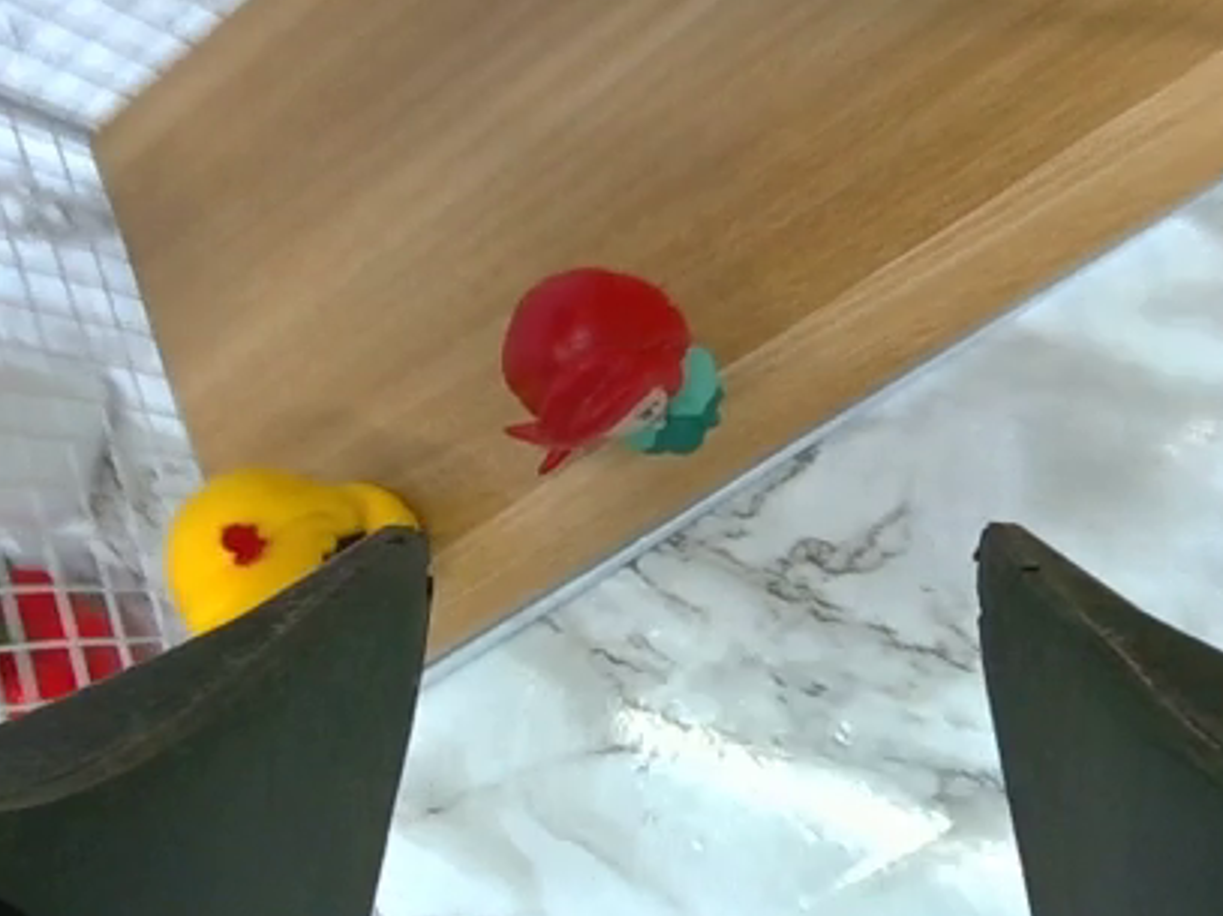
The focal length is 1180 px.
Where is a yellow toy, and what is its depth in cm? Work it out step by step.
Location: (253, 533)
Endpoints: (168, 576), (354, 484)
Size in pixels = √((354 − 168)² + (576 − 484)²) = 208 px
Actual size ≈ 4.3 cm
Depth = focal length × actual size ÷ size in pixels = 1180 × 4.3 ÷ 208 = 24.4 cm
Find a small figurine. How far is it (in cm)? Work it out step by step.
Location: (602, 358)
Endpoints: (594, 269), (620, 438)
Size in pixels = √((620 − 594)² + (438 − 269)²) = 171 px
Actual size ≈ 3.2 cm
Depth = focal length × actual size ÷ size in pixels = 1180 × 3.2 ÷ 171 = 22.1 cm
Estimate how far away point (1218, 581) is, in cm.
22.4
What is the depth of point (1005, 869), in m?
0.233
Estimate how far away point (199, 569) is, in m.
0.234
